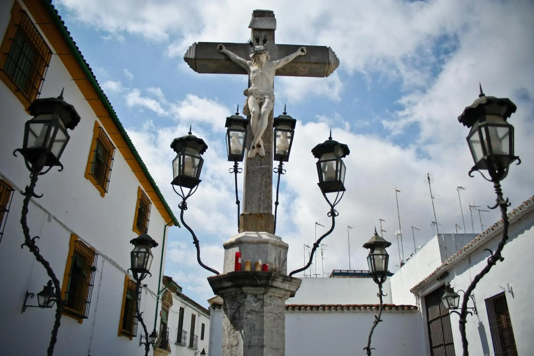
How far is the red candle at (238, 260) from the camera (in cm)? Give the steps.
Endpoints: (237, 251), (237, 271)
Actual size ≈ 15.2 cm
Size in pixels = 271 - 251 = 20 px
Focal length ≈ 430 px
Depth = focal length × actual size / size in pixels = 430 × 15.2 / 20 = 326.8 cm
